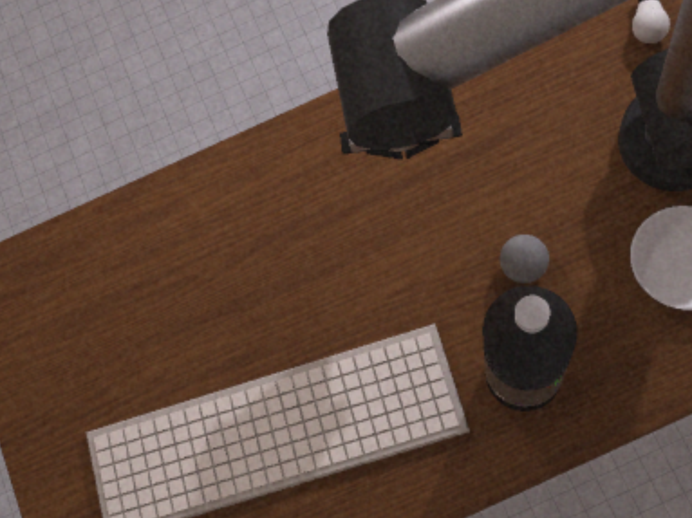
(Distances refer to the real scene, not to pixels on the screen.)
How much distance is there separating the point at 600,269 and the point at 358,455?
35.7 cm

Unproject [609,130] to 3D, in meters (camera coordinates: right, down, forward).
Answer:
(0.324, -0.158, 1.242)

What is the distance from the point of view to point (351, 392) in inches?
46.49

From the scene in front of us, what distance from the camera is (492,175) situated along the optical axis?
1248 mm

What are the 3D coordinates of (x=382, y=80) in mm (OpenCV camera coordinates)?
(31, -153, 866)

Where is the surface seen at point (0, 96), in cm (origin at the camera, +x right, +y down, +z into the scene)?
(-80.8, -38.1, 238.4)

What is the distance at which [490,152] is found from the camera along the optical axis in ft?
4.12

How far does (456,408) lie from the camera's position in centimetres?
116.2

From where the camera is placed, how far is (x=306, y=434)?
1.18 meters

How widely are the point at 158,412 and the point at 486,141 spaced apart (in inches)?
20.38

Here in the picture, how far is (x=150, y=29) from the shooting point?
93.62 inches

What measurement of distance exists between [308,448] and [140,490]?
202 millimetres

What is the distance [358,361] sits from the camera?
1.19 m

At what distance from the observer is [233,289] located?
1.25 meters

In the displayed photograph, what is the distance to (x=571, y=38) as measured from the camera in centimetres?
128.4
